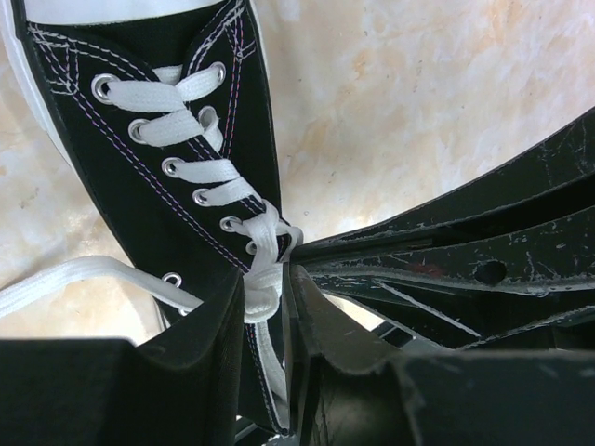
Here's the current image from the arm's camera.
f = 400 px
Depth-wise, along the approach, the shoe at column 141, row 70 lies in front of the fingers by 1.4 inches.
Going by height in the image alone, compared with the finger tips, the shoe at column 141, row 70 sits higher.
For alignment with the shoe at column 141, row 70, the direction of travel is left.
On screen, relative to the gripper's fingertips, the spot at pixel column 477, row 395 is lower.
